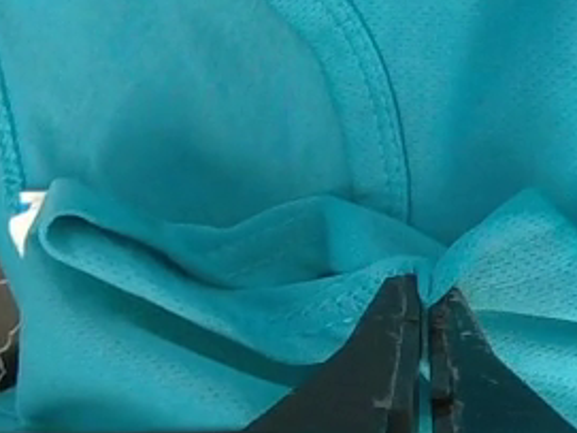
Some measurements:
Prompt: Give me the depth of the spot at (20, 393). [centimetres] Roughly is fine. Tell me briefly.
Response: The spot at (20, 393) sits 21cm from the camera.

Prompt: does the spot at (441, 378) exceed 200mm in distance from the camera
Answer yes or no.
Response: No

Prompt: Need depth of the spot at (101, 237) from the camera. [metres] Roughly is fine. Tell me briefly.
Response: The spot at (101, 237) has a depth from the camera of 0.18m.

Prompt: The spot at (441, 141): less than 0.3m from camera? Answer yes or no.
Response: Yes

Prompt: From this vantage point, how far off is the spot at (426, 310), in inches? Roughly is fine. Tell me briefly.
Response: The z-distance from the camera to the spot at (426, 310) is 5in.

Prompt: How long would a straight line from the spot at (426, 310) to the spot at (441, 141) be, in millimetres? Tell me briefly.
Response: The distance separating the spot at (426, 310) and the spot at (441, 141) is roughly 55mm.

